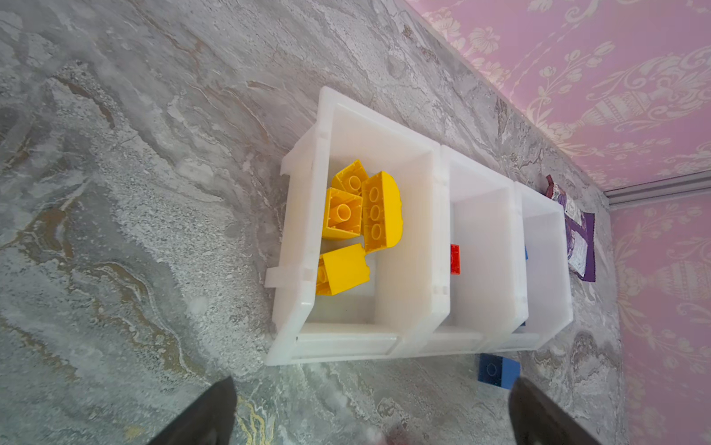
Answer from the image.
**Question:** Need depth of the point at (569, 69) from the camera. A rough figure will do.
**Answer:** 19 inches

**Question:** Answer this for the image: the point at (525, 434) closer to the camera than the point at (649, 313)?
**Answer:** yes

**Question:** is the point at (96, 328) further away than 3.9 inches from cam
**Answer:** yes

**Question:** Pick the nearer of the point at (378, 184) and the point at (554, 389).
**Answer:** the point at (378, 184)

**Question:** What distance separates the point at (113, 98) from the camera? A rough figure will do.
**Answer:** 8 inches

